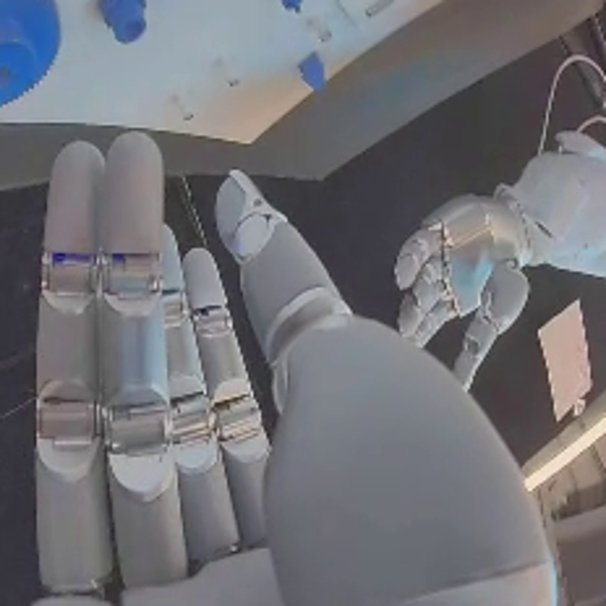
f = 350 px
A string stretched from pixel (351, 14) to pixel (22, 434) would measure 28.2 inches.
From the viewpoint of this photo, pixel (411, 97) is 22.0 inches away.
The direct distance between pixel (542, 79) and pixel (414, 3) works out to 21.9 inches.
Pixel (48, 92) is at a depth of 6.2 inches.
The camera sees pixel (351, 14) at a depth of 9.9 inches.
